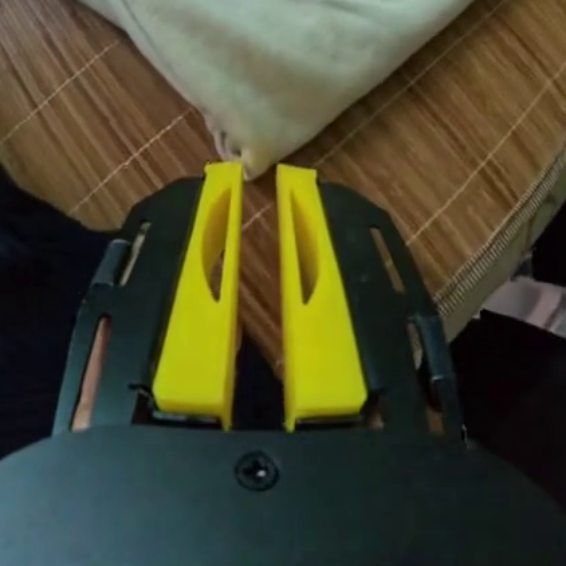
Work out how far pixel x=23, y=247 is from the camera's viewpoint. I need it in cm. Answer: Pixel x=23, y=247 sits about 38.5 cm away.
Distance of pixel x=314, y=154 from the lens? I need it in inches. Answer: 19.6 in or so.
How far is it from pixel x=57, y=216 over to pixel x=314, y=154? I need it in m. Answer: Around 0.359 m.
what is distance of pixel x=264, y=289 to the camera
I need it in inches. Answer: It's roughly 19.8 in from the lens.
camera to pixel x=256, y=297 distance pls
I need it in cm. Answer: Pixel x=256, y=297 sits about 50.2 cm away.
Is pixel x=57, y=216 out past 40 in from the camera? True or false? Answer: False.
